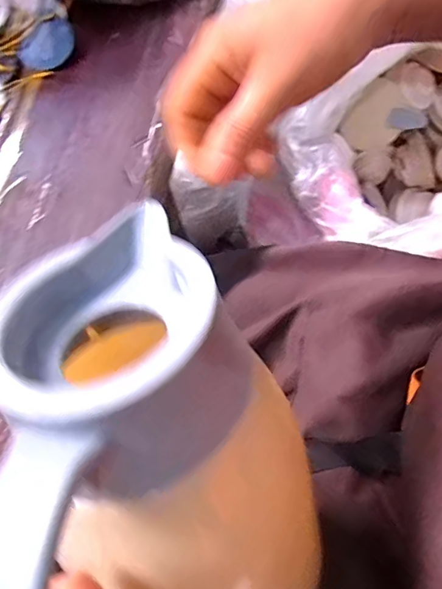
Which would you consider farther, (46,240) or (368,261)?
(368,261)

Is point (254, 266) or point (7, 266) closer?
point (7, 266)

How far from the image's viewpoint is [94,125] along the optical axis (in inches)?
15.41

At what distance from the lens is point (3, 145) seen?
0.39 m

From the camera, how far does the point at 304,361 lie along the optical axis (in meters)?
0.41

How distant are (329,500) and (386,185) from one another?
0.48 meters

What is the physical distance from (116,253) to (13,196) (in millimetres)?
225

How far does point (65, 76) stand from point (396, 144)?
0.49 m

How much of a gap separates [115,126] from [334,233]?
0.840 feet

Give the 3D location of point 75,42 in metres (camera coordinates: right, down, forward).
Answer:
(-0.126, -0.220, 0.399)

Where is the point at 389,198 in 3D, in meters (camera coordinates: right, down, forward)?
(0.259, -0.147, 0.705)

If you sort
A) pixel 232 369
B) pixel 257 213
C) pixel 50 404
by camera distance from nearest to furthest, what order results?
pixel 50 404
pixel 232 369
pixel 257 213

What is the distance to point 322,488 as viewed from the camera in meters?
0.42

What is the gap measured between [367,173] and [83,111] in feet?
1.48

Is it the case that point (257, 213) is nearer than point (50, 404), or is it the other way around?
point (50, 404)

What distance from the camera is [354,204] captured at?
48.1 centimetres

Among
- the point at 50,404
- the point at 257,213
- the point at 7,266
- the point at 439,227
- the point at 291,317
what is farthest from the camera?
the point at 257,213

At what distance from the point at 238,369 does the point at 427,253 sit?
348 mm

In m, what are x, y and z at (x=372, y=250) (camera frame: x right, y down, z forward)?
(0.154, -0.045, 0.465)

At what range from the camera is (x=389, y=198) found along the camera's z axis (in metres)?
0.70

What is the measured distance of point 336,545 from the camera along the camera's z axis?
40.3cm

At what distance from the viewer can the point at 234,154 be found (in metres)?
0.24

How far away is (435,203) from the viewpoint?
65.0cm
